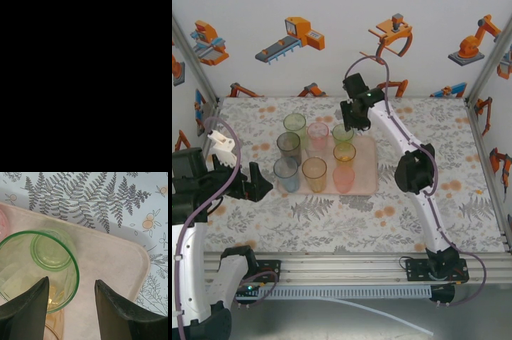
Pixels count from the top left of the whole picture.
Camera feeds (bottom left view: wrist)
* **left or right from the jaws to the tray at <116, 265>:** Right
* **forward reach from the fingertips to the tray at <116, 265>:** 6.8 centimeters
